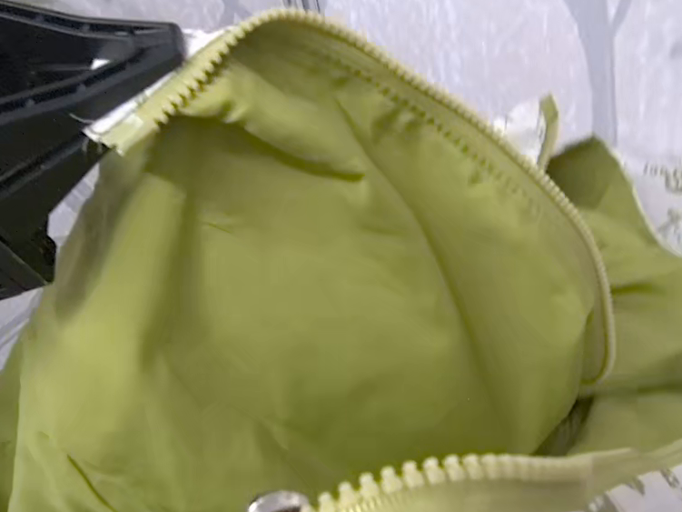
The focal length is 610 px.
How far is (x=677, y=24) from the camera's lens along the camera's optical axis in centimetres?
54.9

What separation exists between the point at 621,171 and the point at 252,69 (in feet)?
1.286

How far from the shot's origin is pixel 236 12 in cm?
79.5

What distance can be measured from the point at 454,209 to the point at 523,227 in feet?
0.092

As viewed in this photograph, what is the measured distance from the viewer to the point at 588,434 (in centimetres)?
36.8

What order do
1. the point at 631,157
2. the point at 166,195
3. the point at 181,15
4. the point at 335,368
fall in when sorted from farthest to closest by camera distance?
the point at 181,15 → the point at 631,157 → the point at 335,368 → the point at 166,195

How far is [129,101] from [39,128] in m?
0.027

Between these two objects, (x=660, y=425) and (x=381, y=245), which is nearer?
(x=381, y=245)

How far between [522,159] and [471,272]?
4.5 centimetres

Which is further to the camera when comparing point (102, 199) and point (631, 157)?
point (631, 157)

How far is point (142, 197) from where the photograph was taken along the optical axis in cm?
20.4

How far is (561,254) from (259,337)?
0.408ft

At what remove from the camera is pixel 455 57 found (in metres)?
0.720

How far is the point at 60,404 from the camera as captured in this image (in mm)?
205

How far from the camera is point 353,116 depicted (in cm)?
21.7

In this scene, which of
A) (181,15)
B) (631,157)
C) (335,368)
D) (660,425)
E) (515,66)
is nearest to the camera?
(335,368)

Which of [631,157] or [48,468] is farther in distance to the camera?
[631,157]

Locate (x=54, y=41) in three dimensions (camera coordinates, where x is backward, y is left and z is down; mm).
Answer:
(-196, 92, -63)

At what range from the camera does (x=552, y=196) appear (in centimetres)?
24.1

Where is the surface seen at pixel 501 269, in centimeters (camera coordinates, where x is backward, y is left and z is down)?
(-25.1, -6.3, 0.6)

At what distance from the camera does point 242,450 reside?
224 millimetres

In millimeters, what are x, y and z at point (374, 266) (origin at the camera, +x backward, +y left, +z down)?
(-230, -11, 5)

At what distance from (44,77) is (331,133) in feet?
0.322
